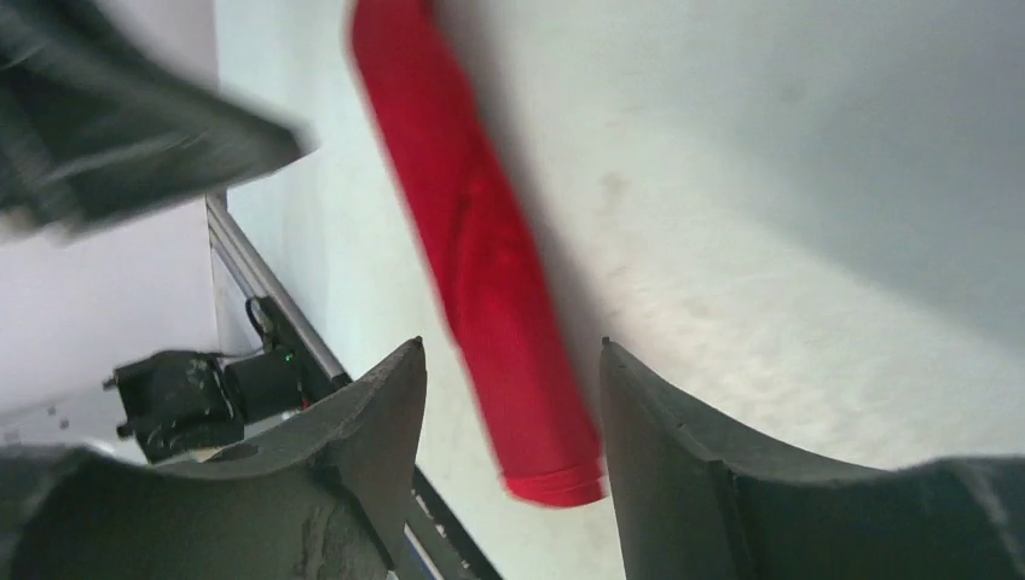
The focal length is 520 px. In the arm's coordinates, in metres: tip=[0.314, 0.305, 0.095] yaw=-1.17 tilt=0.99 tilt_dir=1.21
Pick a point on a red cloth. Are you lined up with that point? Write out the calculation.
Red cloth: at (461, 199)
Going straight down, the gripper lands at: (669, 295)
Gap right in the image ~ -0.093 m
Gap up in the image ~ 0.032 m
Image right, in the arm's axes = (cos(yaw), sin(yaw)) = (cos(-1.17), sin(-1.17)) = (0.390, -0.921)
Image up, in the arm's axes = (-sin(yaw), cos(yaw)) = (0.921, 0.390)
Move = gap right * image right + gap up * image up = -0.093 * (0.390, -0.921) + 0.032 * (0.921, 0.390) = (-0.007, 0.098) m
New position = tip + move = (0.314, 0.305) + (-0.007, 0.098) = (0.307, 0.403) m
Distance to move = sqrt((-0.007)**2 + 0.098**2) = 0.098 m
Lined up (within 0.02 m)? 0.098 >= 0.02, so no
